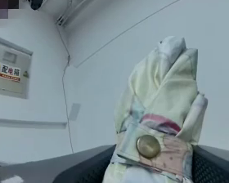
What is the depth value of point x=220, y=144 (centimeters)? Around 55.9 cm.
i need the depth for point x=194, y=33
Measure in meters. It's roughly 0.784 m from the lens.
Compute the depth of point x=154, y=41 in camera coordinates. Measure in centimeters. It's about 99.6 cm away.
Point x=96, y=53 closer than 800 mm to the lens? no
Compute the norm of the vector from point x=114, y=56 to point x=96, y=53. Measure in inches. roughly 11.5 in
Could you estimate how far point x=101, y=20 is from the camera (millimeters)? 1495 mm.
